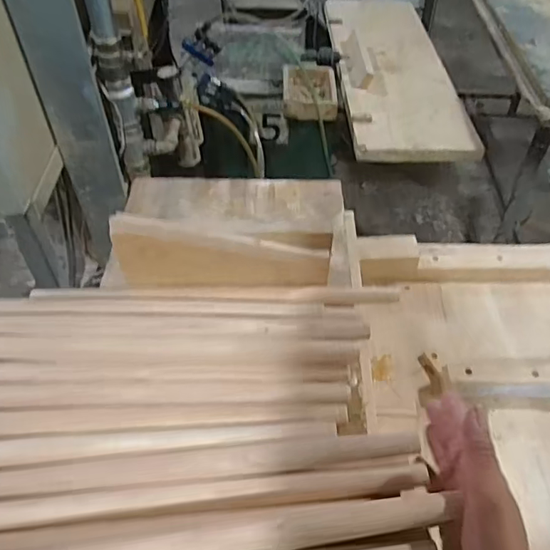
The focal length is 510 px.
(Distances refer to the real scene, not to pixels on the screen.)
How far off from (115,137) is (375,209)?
153.2cm

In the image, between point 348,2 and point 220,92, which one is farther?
point 348,2

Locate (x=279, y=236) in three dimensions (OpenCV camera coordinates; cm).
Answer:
(0.5, -4.0, 53.9)

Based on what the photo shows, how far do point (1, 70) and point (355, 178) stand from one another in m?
1.73

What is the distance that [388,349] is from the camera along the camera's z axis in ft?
2.44

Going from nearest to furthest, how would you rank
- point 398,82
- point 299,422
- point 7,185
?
point 299,422 → point 7,185 → point 398,82

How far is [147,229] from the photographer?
0.53m

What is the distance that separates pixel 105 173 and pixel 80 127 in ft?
0.36

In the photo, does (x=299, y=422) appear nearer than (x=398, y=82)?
Yes

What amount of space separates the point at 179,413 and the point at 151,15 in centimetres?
205.7

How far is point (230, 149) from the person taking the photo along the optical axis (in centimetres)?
157.8

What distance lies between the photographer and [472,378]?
666 mm

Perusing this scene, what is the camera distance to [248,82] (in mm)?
1503

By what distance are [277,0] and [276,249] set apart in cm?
175.3

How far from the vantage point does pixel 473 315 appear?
30.69 inches

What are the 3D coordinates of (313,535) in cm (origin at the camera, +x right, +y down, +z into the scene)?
(2.7, 18.3, 36.4)

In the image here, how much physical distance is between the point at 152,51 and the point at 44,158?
150.9 cm

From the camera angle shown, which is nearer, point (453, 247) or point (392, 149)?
point (453, 247)

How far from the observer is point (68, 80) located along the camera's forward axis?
2.982 ft

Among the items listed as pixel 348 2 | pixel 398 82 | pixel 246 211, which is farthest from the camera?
pixel 348 2

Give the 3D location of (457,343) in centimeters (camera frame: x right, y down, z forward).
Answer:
(27.0, 10.0, 75.0)

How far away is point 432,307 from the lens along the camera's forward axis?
0.79 metres

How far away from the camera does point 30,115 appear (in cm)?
90.5
